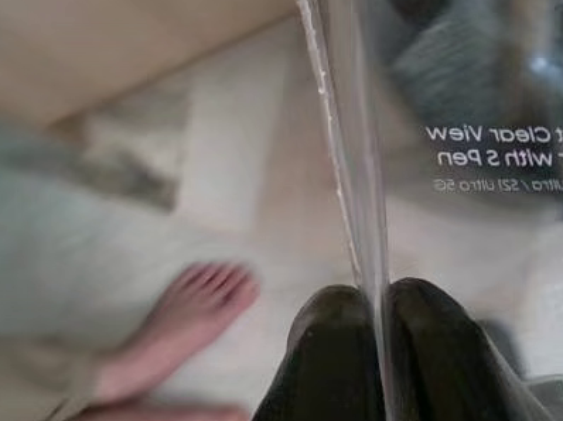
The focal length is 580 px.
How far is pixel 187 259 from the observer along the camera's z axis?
78.5cm

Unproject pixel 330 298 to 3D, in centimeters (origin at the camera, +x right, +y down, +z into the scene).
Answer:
(0.8, 1.4, 8.9)

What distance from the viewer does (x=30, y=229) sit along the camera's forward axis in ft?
2.917

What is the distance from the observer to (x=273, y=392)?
72mm

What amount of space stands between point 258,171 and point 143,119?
209 mm

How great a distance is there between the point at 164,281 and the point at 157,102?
0.836 ft

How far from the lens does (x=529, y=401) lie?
0.210 ft

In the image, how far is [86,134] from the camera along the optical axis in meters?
0.873

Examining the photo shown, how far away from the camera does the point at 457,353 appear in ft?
0.223

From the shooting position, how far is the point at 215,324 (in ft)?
2.316

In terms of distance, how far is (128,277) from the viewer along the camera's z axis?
82.5 centimetres

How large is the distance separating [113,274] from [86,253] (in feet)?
0.183

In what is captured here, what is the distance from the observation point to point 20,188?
901 mm

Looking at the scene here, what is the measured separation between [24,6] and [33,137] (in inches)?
15.35

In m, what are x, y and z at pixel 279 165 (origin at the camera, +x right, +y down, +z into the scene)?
(0.000, -0.055, 0.737)

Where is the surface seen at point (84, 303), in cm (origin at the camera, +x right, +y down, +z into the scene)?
(-28.1, 13.4, 84.7)
